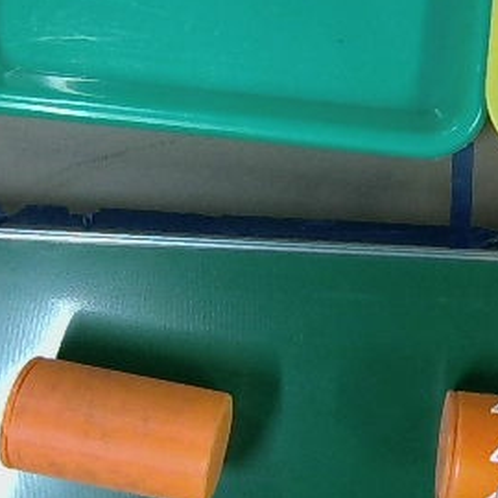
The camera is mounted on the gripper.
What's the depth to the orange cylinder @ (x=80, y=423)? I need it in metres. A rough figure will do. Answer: 0.32 metres.
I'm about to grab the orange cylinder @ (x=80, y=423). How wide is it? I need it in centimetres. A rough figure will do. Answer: 4 centimetres.
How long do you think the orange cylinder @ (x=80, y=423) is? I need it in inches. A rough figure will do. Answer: 3 inches.
